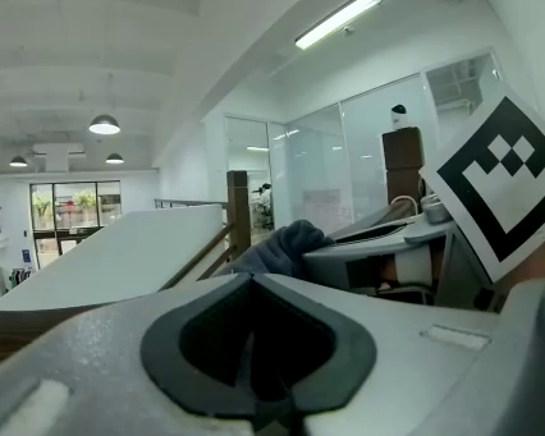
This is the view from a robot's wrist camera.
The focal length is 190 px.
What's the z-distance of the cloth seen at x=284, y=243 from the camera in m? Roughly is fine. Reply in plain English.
Roughly 0.2 m from the viewpoint.

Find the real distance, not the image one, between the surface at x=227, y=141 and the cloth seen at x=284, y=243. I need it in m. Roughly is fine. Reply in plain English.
Around 2.8 m, point to point.

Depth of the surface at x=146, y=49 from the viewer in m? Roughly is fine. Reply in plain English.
Looks like 1.9 m.

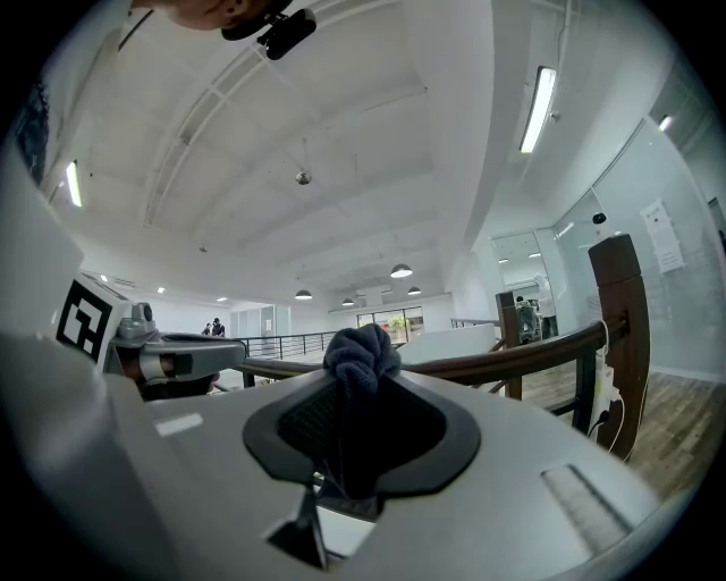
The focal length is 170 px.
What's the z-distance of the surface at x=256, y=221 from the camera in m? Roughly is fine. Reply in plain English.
Roughly 3.4 m from the viewpoint.

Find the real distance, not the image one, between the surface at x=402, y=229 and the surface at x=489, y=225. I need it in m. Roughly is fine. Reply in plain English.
Around 2.2 m, point to point.

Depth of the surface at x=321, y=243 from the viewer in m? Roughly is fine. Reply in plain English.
Looks like 4.6 m.

